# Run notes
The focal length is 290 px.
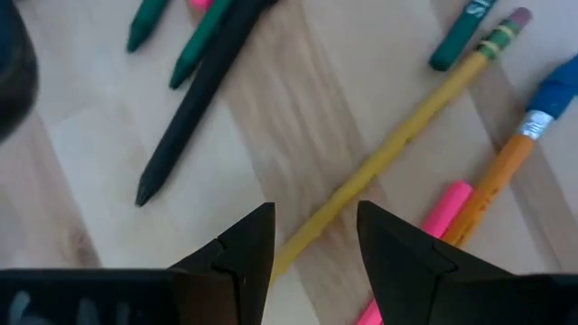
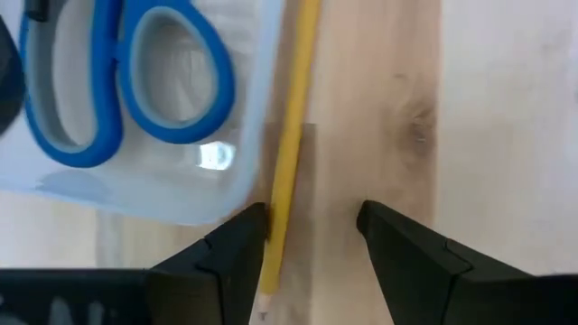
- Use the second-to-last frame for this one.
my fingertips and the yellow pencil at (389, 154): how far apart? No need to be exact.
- 37 millimetres
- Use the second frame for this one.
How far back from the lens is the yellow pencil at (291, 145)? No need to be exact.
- 93 millimetres
